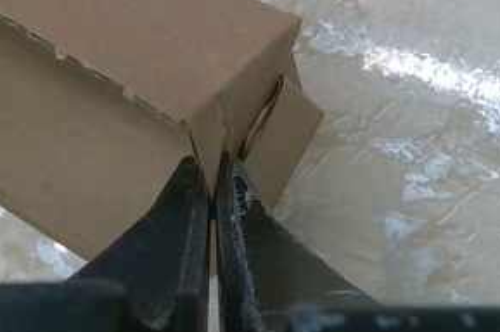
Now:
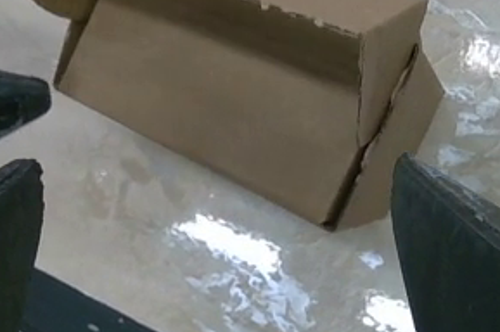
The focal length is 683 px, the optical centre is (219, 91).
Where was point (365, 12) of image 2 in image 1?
moved
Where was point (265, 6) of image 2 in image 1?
moved
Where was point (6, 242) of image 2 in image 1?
on the gripper
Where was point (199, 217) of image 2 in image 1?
hidden
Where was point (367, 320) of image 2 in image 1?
out of view
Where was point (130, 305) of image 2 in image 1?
out of view
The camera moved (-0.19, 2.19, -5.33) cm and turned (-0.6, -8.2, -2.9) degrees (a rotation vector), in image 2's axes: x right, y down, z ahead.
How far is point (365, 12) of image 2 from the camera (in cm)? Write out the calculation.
Match in image 1: it moved, so can't triangulate
Depth by eye ≈ 17.1 cm
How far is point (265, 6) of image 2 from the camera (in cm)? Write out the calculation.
Match in image 1: it moved, so can't triangulate
Depth by eye ≈ 16.5 cm
